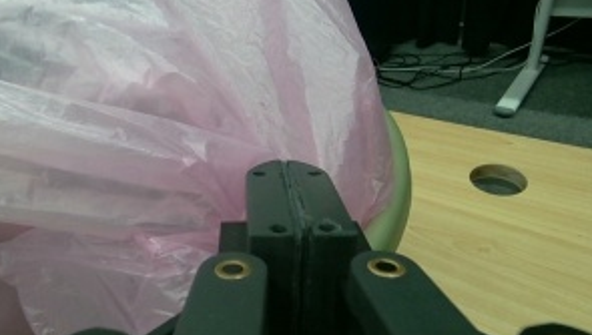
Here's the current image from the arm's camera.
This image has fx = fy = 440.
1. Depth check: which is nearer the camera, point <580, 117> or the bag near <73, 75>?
the bag near <73, 75>
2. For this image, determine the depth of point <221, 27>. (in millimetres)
~155 millimetres
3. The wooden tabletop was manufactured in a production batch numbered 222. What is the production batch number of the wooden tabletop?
222
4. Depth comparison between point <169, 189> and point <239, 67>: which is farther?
point <239, 67>
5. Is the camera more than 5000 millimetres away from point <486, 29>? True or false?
false
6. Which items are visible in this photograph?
Pink plastic bag, green-rimmed object, black gripper, wooden tabletop, cables, metal leg
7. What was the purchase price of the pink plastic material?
The photograph cannot tell.
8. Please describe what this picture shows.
A closed black gripper is positioned in front of a translucent pink plastic bag and a pale green rim on a light wooden tabletop, with cables and a pale furniture leg in the background.
